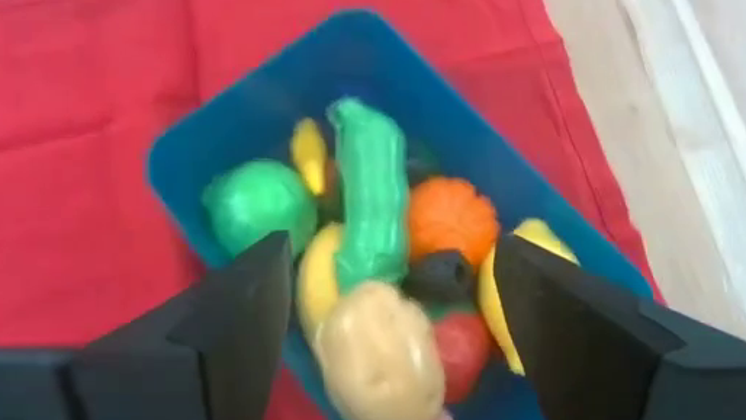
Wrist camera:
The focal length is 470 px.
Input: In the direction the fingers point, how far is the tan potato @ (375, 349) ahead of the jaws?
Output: Something like 3.9 centimeters.
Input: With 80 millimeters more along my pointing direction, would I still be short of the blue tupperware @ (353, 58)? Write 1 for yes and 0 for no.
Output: 1
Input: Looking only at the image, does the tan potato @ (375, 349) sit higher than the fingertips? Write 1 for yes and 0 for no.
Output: 0.
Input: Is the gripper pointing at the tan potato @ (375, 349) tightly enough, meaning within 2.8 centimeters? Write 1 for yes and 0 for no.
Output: 0
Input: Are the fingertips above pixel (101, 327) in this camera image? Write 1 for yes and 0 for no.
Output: 1.
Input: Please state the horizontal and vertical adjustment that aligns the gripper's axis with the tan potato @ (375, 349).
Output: You'd move 0.2 centimeters left and 5.6 centimeters down.
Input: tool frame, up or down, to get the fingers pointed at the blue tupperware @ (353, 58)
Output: It's up in the gripper's frame.
